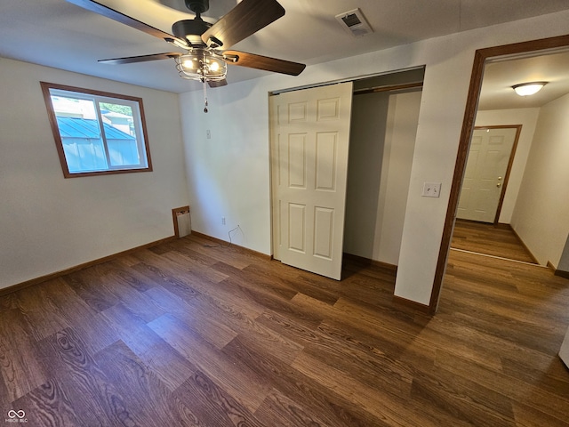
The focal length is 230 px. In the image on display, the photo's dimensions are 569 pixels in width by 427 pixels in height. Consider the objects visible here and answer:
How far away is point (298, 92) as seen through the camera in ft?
7.70

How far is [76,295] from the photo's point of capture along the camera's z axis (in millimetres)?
2281

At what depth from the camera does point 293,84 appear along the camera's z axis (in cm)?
235

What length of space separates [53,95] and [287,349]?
349cm

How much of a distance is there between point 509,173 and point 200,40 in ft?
17.7

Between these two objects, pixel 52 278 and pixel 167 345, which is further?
pixel 52 278

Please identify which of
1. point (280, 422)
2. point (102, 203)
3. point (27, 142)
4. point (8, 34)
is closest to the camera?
point (280, 422)

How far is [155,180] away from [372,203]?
3.09m

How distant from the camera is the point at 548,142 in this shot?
128 inches

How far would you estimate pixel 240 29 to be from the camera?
105 centimetres

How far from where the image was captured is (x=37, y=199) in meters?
2.40

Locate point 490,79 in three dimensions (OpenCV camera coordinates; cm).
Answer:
(224, -146, 246)

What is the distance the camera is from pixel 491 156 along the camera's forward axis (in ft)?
13.9

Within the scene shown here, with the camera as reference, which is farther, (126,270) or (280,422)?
(126,270)

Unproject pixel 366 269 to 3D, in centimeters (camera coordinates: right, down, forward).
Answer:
(103, 69, 281)

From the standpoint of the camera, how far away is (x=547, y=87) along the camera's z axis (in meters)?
2.69

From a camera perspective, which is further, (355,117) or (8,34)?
(355,117)

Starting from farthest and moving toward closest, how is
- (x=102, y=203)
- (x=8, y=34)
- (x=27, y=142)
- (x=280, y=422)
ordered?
(x=102, y=203) > (x=27, y=142) > (x=8, y=34) > (x=280, y=422)

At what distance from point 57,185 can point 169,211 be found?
133cm

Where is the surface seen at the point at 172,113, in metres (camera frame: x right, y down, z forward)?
(-1.72, -1.53, 3.44)

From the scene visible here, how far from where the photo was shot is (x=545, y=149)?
10.8ft

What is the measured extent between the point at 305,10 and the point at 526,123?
4769 mm

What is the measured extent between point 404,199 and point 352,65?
149 centimetres
